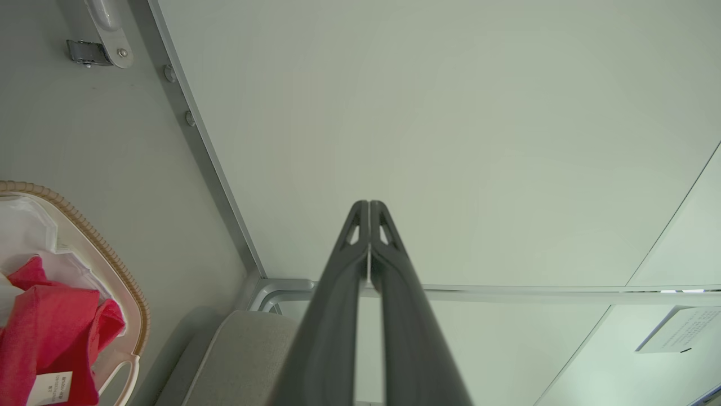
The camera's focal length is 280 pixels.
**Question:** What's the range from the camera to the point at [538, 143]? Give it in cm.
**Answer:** 52.6

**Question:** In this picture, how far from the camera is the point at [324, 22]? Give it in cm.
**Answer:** 45.8

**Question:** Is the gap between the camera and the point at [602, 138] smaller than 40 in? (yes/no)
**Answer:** yes

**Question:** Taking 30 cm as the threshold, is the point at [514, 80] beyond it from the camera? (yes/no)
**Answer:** yes

